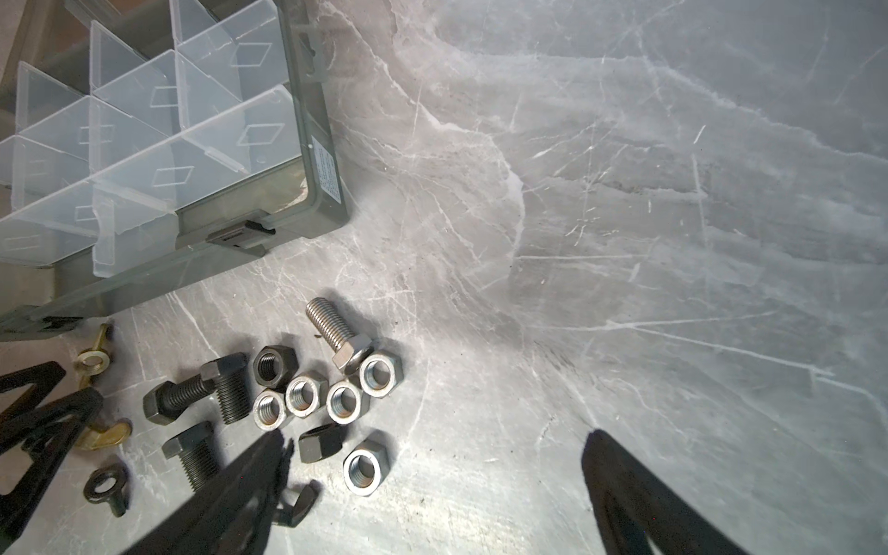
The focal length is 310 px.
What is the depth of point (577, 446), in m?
0.168
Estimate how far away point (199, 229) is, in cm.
24.7
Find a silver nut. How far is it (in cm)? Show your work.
Pixel: (306, 388)
Edges: (287, 408), (325, 378)
Apparent size = √((325 - 287)² + (408 - 378)²) = 48 px
Physical size ≈ 2.9 cm
Depth = focal length · physical size / apparent size = 310 · 2.9 / 48 = 18.7 cm
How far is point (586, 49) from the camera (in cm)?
20.0
